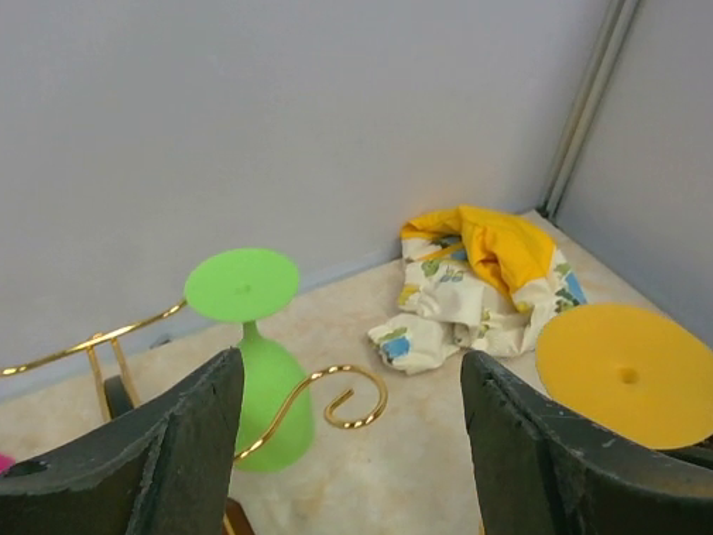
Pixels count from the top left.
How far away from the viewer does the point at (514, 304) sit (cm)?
Depth: 65.1 centimetres.
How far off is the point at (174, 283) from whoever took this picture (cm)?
Close to 64.3 centimetres.
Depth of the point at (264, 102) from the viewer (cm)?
Somewhere near 56.4 centimetres.
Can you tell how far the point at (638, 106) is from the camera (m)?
It's about 0.758 metres away.
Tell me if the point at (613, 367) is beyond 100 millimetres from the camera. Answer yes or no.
Yes
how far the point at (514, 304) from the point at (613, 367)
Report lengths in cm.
Close to 43.0 centimetres.
